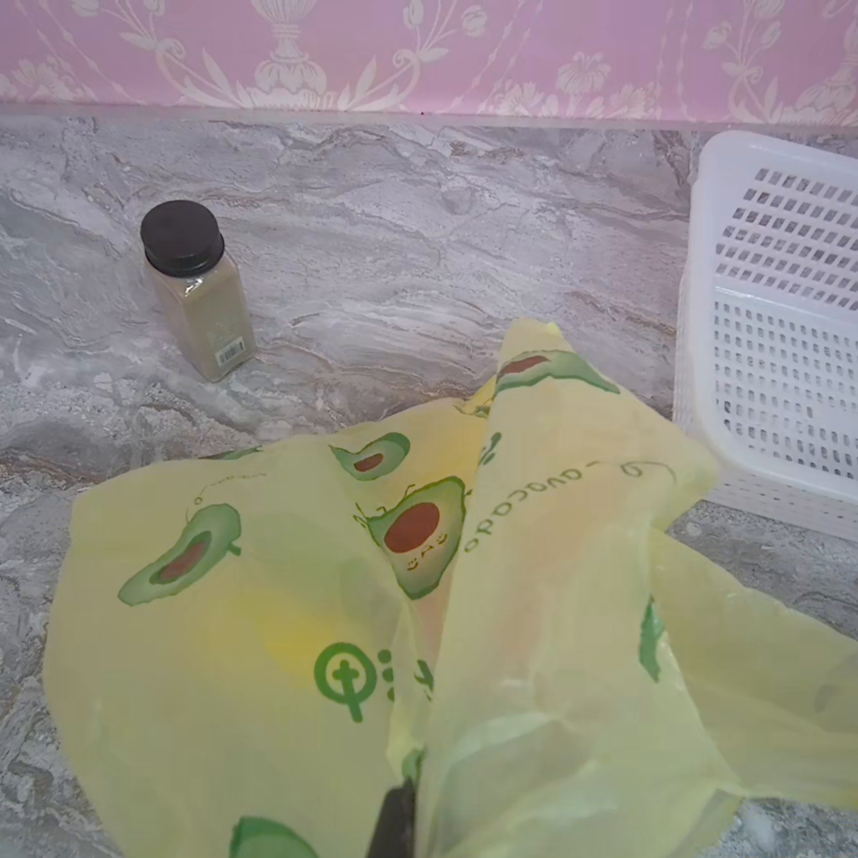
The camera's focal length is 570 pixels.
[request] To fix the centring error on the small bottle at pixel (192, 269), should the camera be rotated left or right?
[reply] left
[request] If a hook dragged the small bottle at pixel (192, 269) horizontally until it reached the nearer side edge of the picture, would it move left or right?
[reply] left
